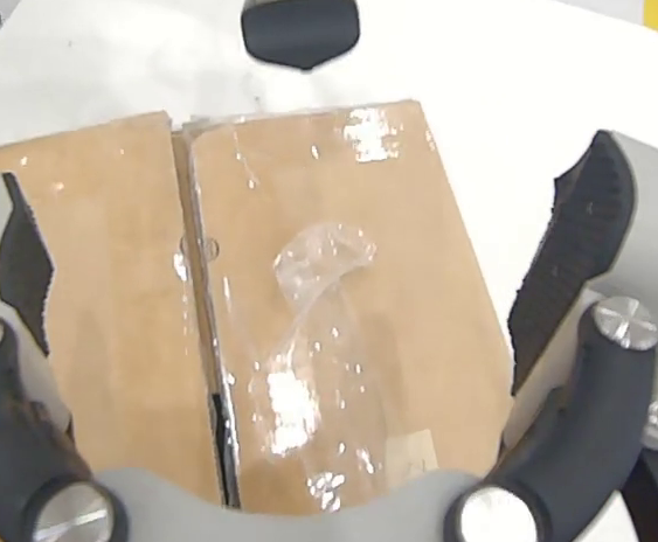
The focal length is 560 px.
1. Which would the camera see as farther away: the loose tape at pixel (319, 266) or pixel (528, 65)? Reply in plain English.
Seen from the camera, of the loose tape at pixel (319, 266) and pixel (528, 65) the further one is pixel (528, 65).
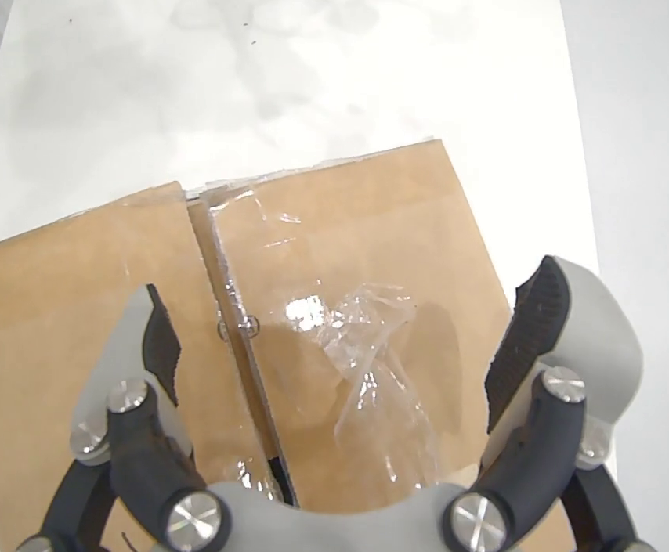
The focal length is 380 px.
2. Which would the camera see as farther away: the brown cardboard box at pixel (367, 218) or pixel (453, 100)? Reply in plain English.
Seen from the camera, of the brown cardboard box at pixel (367, 218) and pixel (453, 100) the further one is pixel (453, 100).
